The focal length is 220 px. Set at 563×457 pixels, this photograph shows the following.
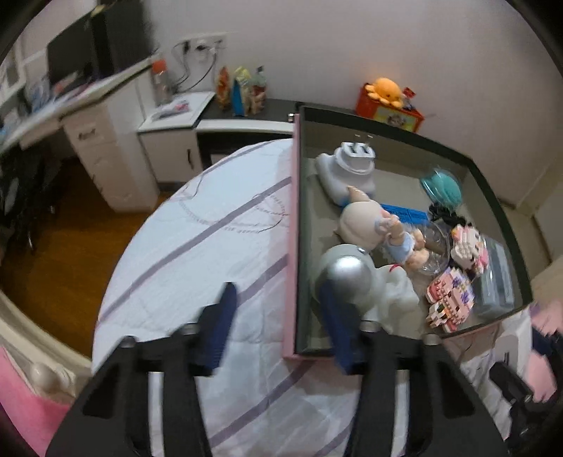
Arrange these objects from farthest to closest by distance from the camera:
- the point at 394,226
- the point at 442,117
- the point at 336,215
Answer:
the point at 442,117, the point at 336,215, the point at 394,226

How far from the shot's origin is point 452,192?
20.2 centimetres

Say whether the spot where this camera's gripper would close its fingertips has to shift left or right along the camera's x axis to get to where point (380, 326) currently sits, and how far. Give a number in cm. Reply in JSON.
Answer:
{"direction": "right", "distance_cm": 4.2}

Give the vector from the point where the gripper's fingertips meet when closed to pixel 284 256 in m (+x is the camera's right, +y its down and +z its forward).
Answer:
(0.007, -0.015, 0.042)

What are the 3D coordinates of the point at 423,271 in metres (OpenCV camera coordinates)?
(0.135, 0.037, 0.163)

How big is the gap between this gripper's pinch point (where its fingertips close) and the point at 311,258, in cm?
5.0

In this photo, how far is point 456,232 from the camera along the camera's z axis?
0.15 meters

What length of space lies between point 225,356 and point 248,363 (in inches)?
0.63

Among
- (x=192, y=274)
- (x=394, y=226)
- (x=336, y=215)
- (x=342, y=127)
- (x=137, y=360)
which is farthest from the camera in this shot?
(x=342, y=127)

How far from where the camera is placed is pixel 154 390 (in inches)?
3.99

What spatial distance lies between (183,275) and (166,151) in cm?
96.1

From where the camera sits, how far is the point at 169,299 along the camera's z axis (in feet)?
0.47

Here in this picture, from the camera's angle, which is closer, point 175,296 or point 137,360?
point 137,360

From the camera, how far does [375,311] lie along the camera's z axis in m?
0.11

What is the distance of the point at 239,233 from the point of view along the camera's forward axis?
180 mm

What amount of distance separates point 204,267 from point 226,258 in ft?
0.06

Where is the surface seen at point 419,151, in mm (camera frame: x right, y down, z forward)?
(193, -107, 231)

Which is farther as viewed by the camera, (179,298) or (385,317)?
(179,298)

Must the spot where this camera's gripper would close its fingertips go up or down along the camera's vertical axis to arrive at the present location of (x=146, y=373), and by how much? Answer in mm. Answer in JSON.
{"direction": "down", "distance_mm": 21}

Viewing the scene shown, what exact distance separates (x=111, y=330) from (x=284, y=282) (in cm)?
14.7

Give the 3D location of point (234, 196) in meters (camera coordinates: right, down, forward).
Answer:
(-0.040, -0.033, 0.203)

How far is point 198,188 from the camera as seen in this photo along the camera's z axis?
205 millimetres

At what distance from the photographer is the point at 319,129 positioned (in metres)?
0.23

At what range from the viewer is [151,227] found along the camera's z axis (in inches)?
7.01

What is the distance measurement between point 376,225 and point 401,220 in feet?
0.22

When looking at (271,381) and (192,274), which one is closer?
(271,381)

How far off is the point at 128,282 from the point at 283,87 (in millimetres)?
1176
